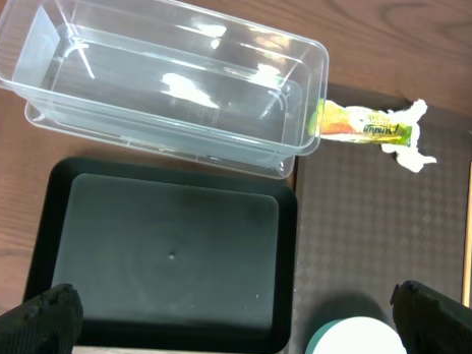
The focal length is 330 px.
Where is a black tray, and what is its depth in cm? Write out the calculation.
Location: (167, 242)
Edge pixels: (36, 246), (292, 277)
Apparent size = √((292 - 36)² + (277 - 246)²) = 258 px
Real size ≈ 28.6 cm
Depth = focal length · real size / apparent size = 330 · 28.6 / 258 = 36.6 cm
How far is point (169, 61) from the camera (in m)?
0.429
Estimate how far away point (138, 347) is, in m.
0.344
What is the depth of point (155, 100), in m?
0.417
